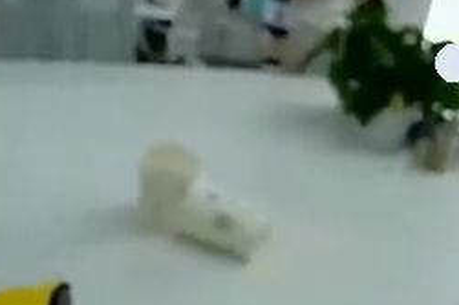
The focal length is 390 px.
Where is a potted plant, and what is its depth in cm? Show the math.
Location: (390, 86)
Edges: (349, 17), (432, 130)
Span in the image = √((432 - 349)² + (130 - 17)²) = 140 px
Physical span ≈ 30.9 cm
Depth = focal length · physical span / span in the image = 390 · 30.9 / 140 = 86.1 cm
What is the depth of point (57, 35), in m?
0.952
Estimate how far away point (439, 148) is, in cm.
78.5
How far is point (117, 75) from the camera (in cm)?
95.3
